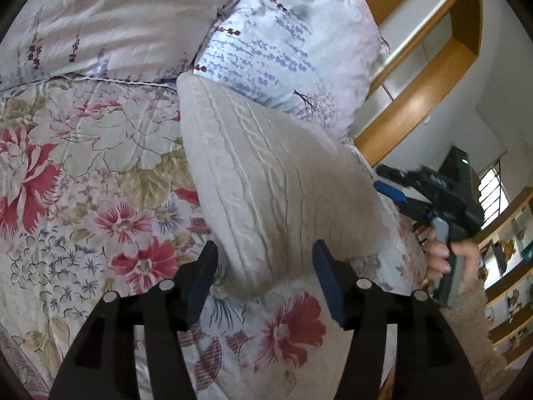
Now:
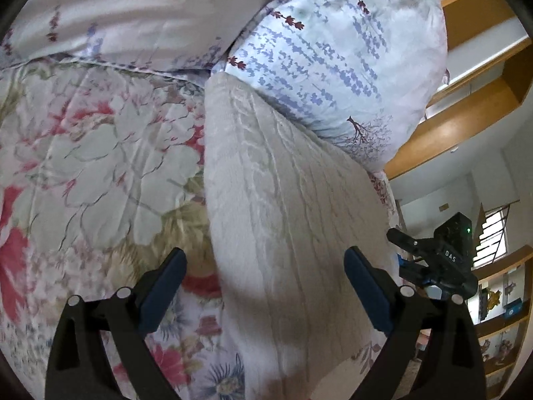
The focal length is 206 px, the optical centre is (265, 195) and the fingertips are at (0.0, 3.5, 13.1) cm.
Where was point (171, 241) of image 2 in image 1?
[168, 168]
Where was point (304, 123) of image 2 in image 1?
[259, 103]
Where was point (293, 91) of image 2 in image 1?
[244, 78]
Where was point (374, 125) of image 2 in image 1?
[319, 94]
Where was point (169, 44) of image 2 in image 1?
[153, 60]
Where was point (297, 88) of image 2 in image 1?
[246, 75]
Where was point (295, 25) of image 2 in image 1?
[234, 33]
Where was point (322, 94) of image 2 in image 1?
[265, 76]
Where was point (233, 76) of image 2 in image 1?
[197, 75]
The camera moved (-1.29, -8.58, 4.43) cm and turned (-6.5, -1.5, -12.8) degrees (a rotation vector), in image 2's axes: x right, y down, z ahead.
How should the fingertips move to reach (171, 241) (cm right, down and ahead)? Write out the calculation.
Same point in image 1: (168, 168)
Lens distortion: too large to triangulate
Estimated depth ≈ 11.5 cm
Right of the camera ≈ -5.8 cm
Down from the camera ≈ 2.8 cm
Offset = (right, down, depth) - fingertips = (-5.8, 2.8, 11.5) - (0.0, 3.5, 13.1) = (-5.8, -0.7, -1.6) cm
Between the fingers? no
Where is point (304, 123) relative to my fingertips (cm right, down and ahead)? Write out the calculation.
Same point in image 1: (259, 103)
Lens distortion: too large to triangulate
Estimated depth ≈ 23.3 cm
Right of the camera ≈ 4.6 cm
Down from the camera ≈ -8.6 cm
Offset = (right, down, depth) - fingertips = (4.6, -8.6, 23.3) - (0.0, 3.5, 13.1) = (4.6, -12.1, 10.2) cm
Between the fingers? no
